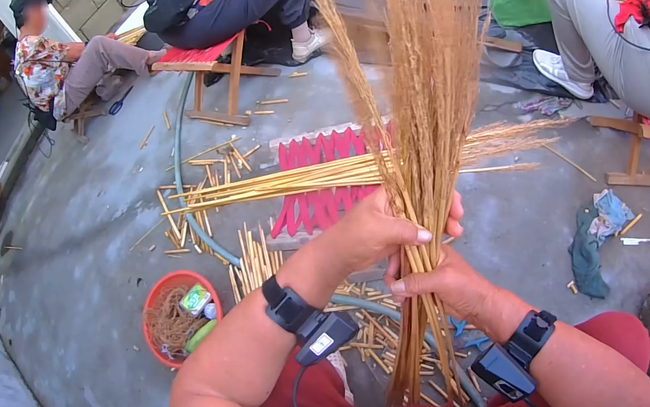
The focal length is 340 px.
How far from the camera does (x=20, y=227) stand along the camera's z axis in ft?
4.768

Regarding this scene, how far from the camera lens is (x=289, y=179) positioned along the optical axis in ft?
2.253

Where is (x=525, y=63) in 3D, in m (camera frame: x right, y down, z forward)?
(0.735, -0.499, 1.004)

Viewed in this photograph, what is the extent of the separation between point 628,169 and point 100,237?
1918 mm

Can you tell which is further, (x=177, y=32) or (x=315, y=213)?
(x=177, y=32)

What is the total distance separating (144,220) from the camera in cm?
114.7

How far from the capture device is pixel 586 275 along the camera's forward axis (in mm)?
668

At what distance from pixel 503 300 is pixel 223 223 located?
0.868 metres

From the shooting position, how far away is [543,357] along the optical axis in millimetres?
263

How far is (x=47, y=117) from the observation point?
132.1cm

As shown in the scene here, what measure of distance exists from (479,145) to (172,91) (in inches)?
56.01

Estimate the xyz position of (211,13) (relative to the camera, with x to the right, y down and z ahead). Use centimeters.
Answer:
(-36.1, -59.0, 90.4)

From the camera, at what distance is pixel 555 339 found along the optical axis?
0.858 ft

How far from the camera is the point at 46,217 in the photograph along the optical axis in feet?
4.521

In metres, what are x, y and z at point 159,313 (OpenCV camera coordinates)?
(-0.481, 0.327, 0.871)

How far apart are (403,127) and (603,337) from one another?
0.313m

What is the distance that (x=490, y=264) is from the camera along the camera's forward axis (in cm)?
77.9

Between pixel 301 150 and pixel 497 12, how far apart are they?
3.282 feet

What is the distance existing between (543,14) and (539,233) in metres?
0.810
